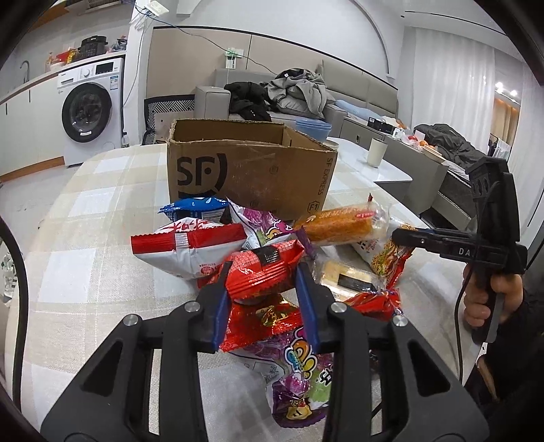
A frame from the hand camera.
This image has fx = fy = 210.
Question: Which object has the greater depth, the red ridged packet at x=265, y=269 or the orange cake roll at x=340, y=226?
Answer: The orange cake roll.

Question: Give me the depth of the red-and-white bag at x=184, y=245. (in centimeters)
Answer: 15.9 cm.

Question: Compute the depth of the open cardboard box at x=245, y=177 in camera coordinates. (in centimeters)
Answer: 29.6 cm.

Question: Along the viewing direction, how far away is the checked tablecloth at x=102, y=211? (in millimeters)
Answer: 310 mm.

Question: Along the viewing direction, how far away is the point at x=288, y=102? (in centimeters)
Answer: 226.4 cm.

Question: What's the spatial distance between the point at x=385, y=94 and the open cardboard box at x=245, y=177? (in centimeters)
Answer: 418.0 cm.

